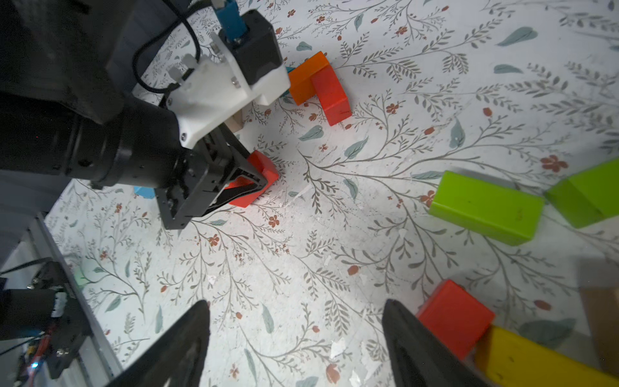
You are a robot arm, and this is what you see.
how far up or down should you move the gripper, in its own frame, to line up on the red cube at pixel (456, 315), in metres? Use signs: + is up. -0.045
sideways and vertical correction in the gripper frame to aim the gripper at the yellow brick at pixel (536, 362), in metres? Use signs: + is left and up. -0.133, -0.049
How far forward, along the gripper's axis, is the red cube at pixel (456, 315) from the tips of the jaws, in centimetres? 3.1
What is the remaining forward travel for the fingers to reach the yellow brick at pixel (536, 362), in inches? 0.3
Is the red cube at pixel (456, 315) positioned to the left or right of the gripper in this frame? right
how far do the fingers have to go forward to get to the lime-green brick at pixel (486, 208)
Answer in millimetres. 73
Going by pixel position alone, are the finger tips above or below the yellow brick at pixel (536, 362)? above
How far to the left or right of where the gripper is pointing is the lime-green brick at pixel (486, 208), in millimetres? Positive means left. -134
